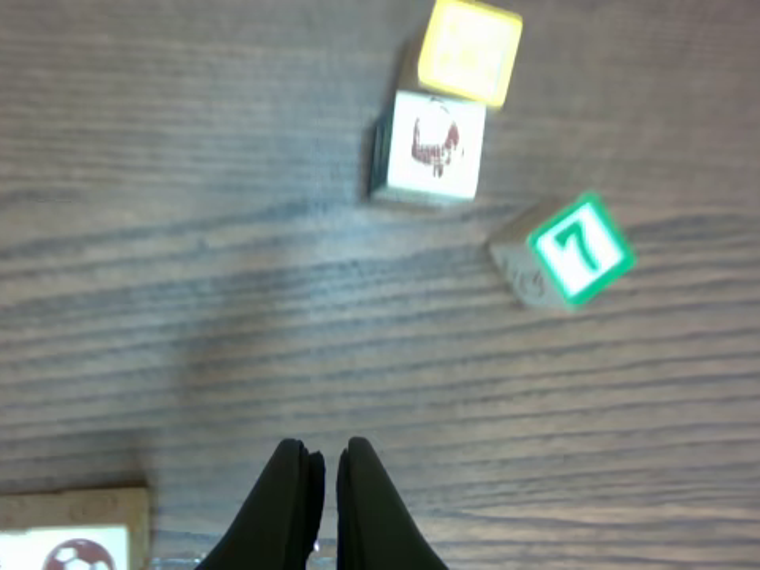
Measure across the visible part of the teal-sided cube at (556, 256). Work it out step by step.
Actual size ≈ 4.0 cm
Edge pixels: (511, 285), (611, 222)
Apparent size = √((611 - 511)² + (285 - 222)²) = 118 px
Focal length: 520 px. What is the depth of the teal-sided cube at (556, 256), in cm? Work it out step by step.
Depth = focal length · actual size / apparent size = 520 · 4.0 / 118 = 17.6 cm
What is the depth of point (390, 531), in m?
0.06
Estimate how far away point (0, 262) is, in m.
0.18
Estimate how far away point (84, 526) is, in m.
0.16
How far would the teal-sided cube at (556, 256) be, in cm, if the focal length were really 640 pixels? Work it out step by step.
Depth = focal length · actual size / apparent size = 640 · 4.0 / 118 = 21.7 cm
